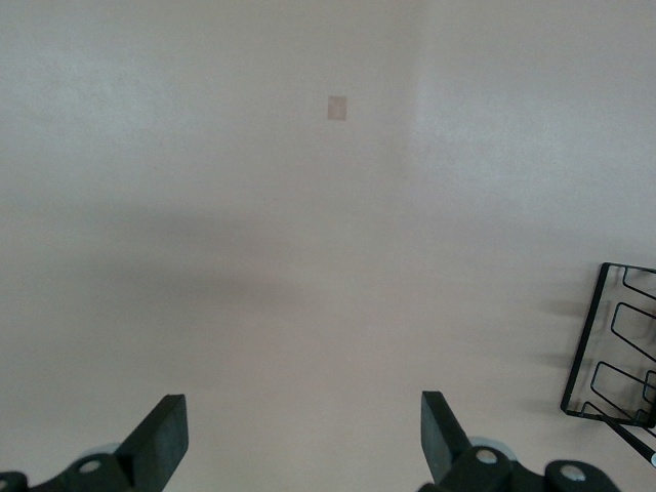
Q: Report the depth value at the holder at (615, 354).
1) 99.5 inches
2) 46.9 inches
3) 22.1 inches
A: 3
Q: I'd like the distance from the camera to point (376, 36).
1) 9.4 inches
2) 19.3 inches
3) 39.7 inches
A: 2
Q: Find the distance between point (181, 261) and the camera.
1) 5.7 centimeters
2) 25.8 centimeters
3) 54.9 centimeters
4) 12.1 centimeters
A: 3
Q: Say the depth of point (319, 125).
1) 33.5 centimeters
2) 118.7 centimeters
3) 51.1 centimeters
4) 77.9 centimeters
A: 3
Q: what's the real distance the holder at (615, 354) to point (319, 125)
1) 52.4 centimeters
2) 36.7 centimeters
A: 1
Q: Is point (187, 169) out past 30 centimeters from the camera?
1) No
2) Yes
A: 2
